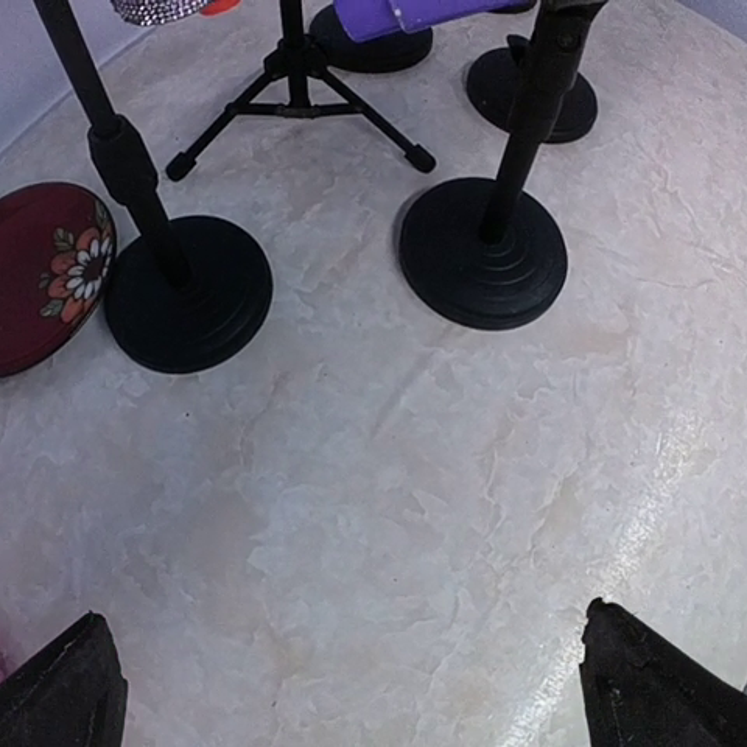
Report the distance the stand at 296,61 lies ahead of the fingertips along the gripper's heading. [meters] Something like 0.332m.
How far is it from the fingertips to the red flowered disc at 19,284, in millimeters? Roughly 359mm.
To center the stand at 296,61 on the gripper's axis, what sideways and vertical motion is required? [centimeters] The gripper should go 3.2cm to the left and 13.2cm up.
